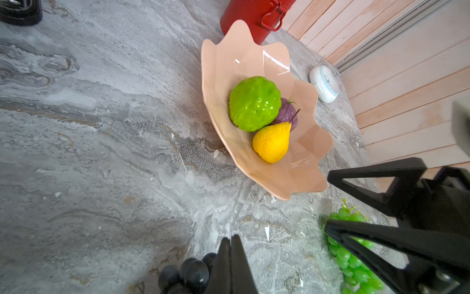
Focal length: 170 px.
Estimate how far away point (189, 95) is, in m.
0.236
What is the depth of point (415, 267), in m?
0.123
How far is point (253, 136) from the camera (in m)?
0.275
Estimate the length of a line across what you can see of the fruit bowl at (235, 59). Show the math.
Real size ≈ 23.5 cm
Opposite edges: (223, 38), (314, 192)
Apparent size = sqrt((314 - 223)^2 + (192 - 38)^2) = 179 px
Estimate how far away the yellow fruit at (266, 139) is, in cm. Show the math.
Real size ≈ 5.1 cm
Opposite edges: (253, 138), (288, 143)
Apparent size = sqrt((288 - 253)^2 + (143 - 138)^2) = 35 px
Distance from the camera = focal length * real size / apparent size = 170 * 5.1 / 35 = 24.8 cm
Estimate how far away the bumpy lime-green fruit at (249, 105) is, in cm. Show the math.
Real size ≈ 7.2 cm
Opposite edges: (231, 119), (276, 87)
Apparent size = sqrt((276 - 231)^2 + (119 - 87)^2) = 55 px
Distance from the camera = focal length * real size / apparent size = 170 * 7.2 / 55 = 22.3 cm
